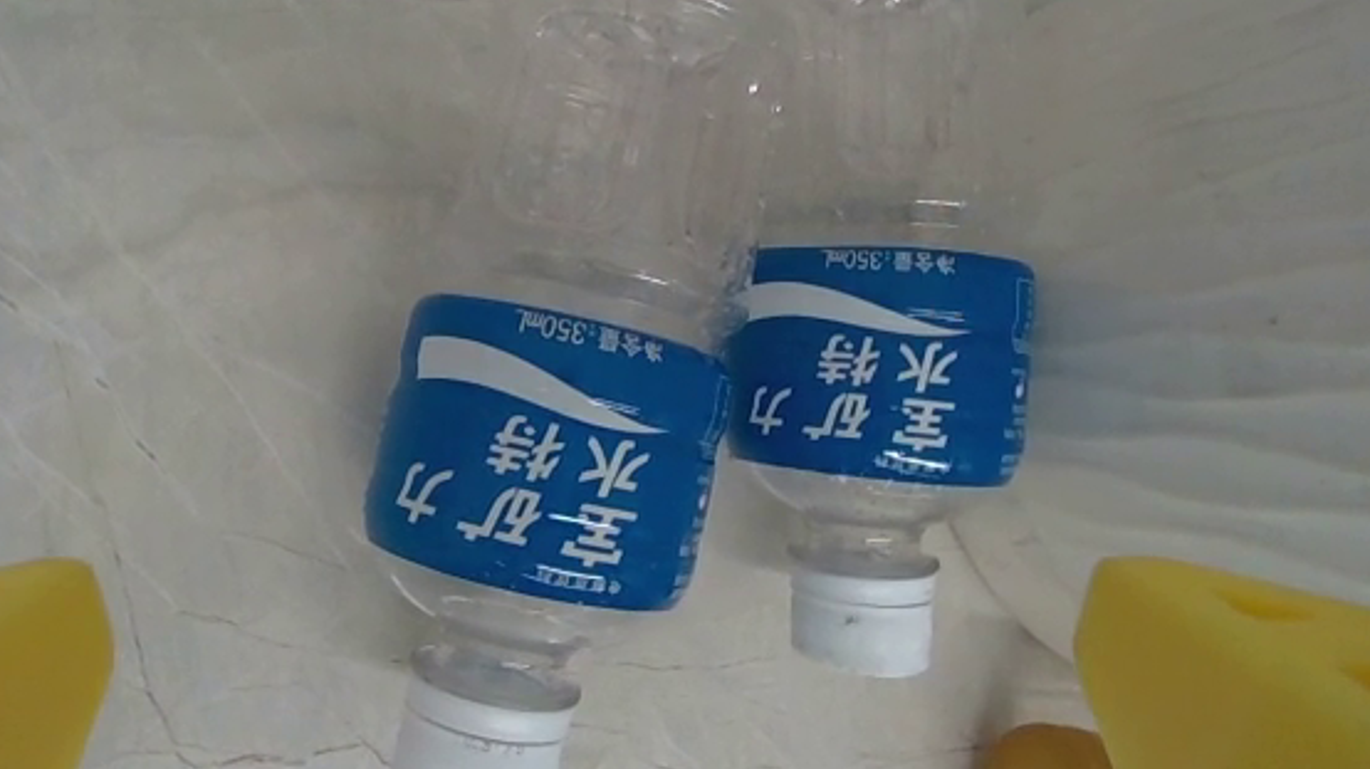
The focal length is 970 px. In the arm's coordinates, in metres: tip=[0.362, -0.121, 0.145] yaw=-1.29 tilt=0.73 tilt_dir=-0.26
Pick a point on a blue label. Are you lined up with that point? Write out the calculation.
Blue label: pixel (552, 438)
Going straight down, the gripper lands at: (392, 517)
Gap right in the picture: about 0.022 m
Gap up in the picture: about 0.014 m
Picture right, in the arm's axes = (cos(yaw), sin(yaw)) = (cos(-1.29), sin(-1.29)) = (0.277, -0.961)
Picture up, in the arm's axes = (-sin(yaw), cos(yaw)) = (0.961, 0.277)
Move = gap right * picture right + gap up * picture up = 0.022 * (0.277, -0.961) + 0.014 * (0.961, 0.277) = (0.020, -0.017) m
Goal = tip + move = (0.362, -0.121) + (0.020, -0.017) = (0.382, -0.138) m
Length of the move = sqrt(0.020^2 + (-0.017)^2) = 0.026 m
Lined up (within 0.02 m)? 0.026 >= 0.02, so no
